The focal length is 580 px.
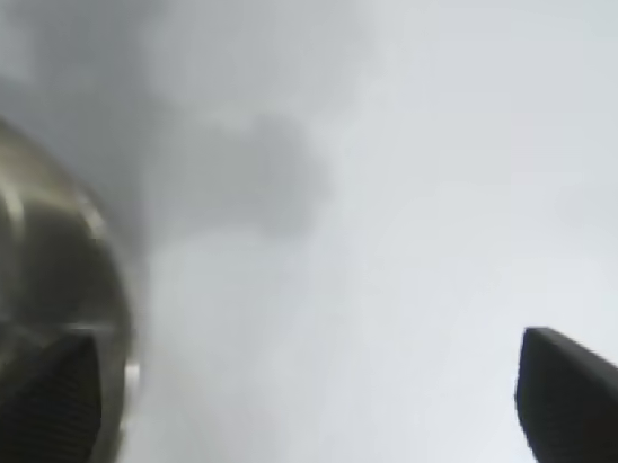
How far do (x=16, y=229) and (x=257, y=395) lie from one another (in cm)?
15.4

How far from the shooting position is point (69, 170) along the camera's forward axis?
0.985 feet

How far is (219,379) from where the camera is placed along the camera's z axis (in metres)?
0.31

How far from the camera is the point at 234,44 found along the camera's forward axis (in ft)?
1.00

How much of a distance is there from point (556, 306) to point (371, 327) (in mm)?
103

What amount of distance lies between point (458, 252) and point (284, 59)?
14.1cm

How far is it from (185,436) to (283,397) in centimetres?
5.7

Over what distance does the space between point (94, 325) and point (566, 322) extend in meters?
0.26

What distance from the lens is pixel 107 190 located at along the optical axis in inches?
11.92

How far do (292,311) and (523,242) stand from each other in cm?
13.3

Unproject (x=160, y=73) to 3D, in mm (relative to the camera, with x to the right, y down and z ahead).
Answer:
(-78, -83, 302)

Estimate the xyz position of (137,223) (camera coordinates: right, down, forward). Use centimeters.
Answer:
(-9.1, -0.4, 30.5)

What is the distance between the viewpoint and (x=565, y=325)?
326 mm

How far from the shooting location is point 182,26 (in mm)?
302

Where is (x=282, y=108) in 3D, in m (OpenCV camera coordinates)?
(-0.014, -0.066, 0.308)

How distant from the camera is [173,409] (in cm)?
31.3

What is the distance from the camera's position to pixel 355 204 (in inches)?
12.35

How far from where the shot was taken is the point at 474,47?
31.4 centimetres
